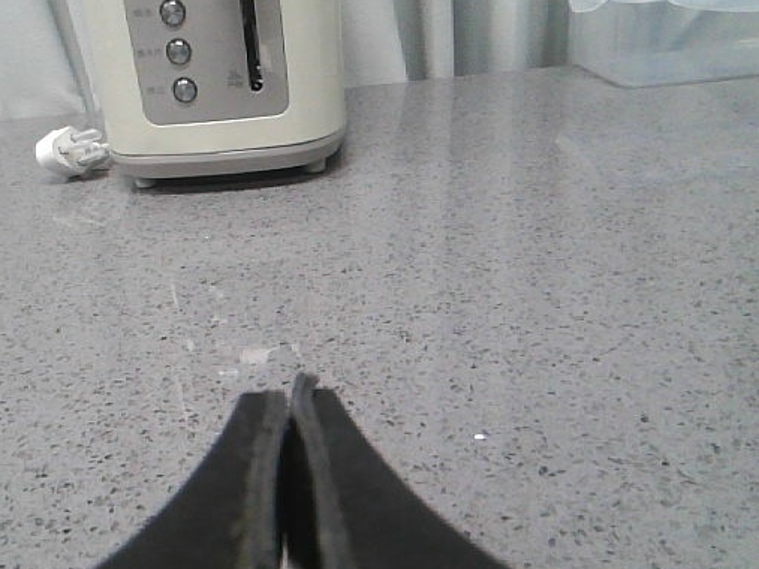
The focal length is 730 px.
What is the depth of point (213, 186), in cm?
45.4
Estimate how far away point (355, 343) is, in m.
0.278
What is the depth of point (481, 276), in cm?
31.6
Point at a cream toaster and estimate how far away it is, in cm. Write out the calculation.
Pixel: (216, 36)
Opposite edges: (97, 64), (340, 50)
Apparent size = sqrt((340 - 97)**2 + (64 - 50)**2) = 243 px
True size ~ 13.9 cm
Depth = focal length * true size / apparent size = 730 * 13.9 / 243 = 41.8 cm
